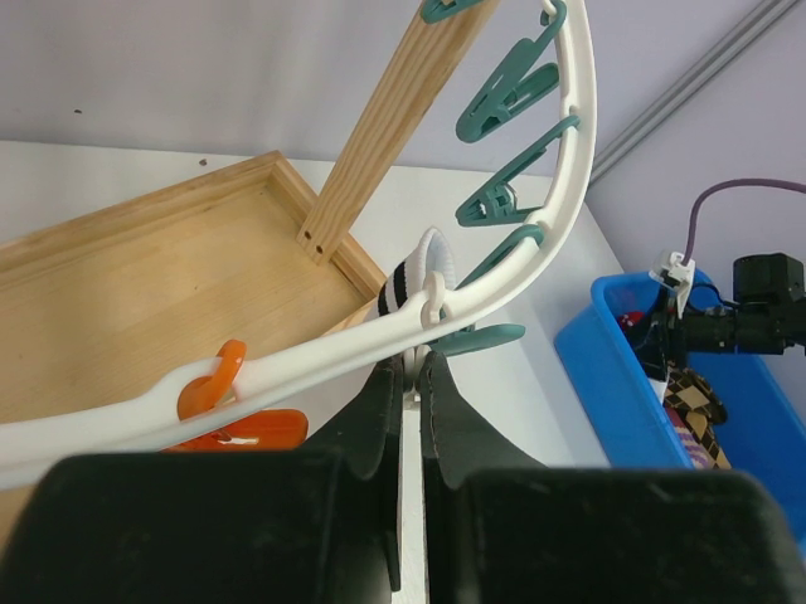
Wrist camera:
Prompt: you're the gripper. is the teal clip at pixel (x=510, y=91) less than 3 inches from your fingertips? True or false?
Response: False

